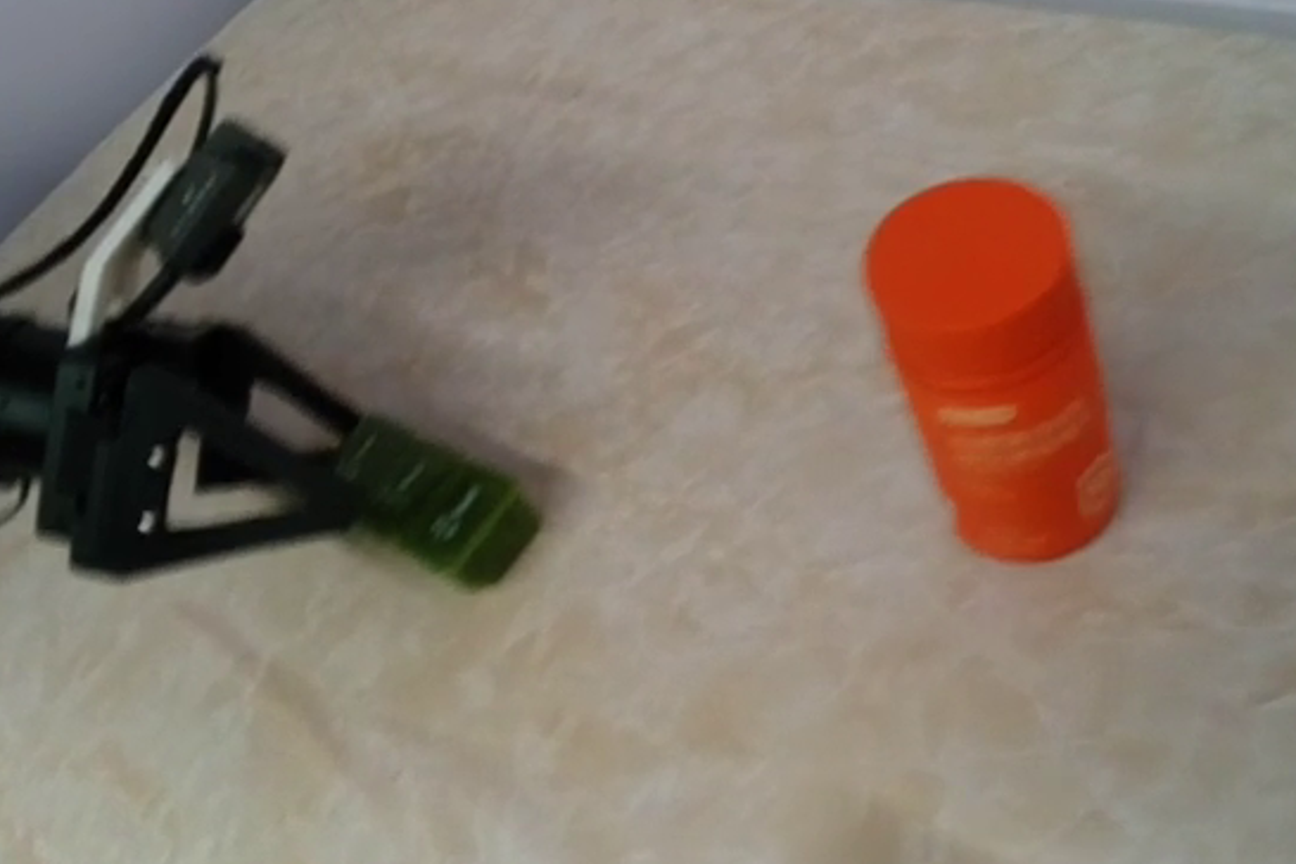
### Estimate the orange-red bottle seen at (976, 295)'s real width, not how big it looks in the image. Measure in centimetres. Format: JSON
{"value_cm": 4.7}

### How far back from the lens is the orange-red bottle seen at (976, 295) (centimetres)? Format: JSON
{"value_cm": 27.4}

